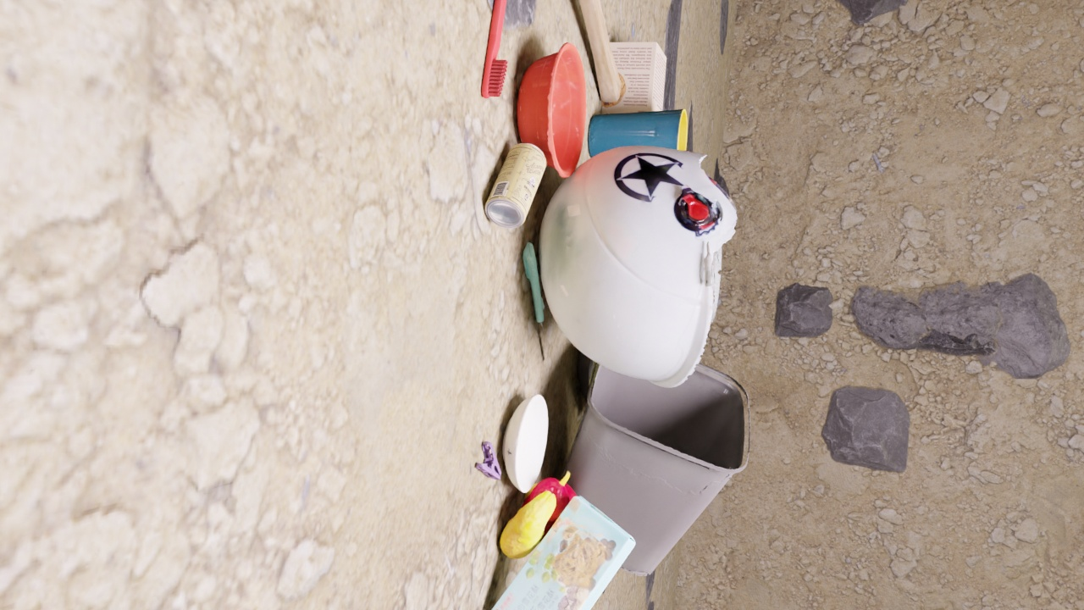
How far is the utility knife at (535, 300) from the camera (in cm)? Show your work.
Opposite edges: (526, 244), (544, 359)
Actual size across the view ≈ 13.0 cm
Size in pixels = √((544 - 526)² + (359 - 244)²) = 116 px
Focal length ≈ 780 px
Distance = focal length · actual size / size in pixels = 780 · 13.0 / 116 = 87.4 cm
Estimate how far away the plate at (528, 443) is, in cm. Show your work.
Opposite edges: (539, 394), (520, 492)
Actual size across the view ≈ 10.7 cm
Size in pixels = √((539 - 520)² + (492 - 394)²) = 100 px
Distance = focal length · actual size / size in pixels = 780 · 10.7 / 100 = 83.5 cm
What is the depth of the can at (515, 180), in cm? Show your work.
Opposite edges: (533, 144), (499, 225)
Actual size across the view ≈ 8.1 cm
Size in pixels = √((533 - 499)² + (225 - 144)²) = 88 px
Distance = focal length · actual size / size in pixels = 780 · 8.1 / 88 = 71.8 cm
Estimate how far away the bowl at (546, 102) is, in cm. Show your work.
Opposite edges: (566, 43), (565, 177)
Actual size across the view ≈ 13.5 cm
Size in pixels = √((566 - 565)² + (177 - 43)²) = 134 px
Distance = focal length · actual size / size in pixels = 780 · 13.5 / 134 = 78.6 cm
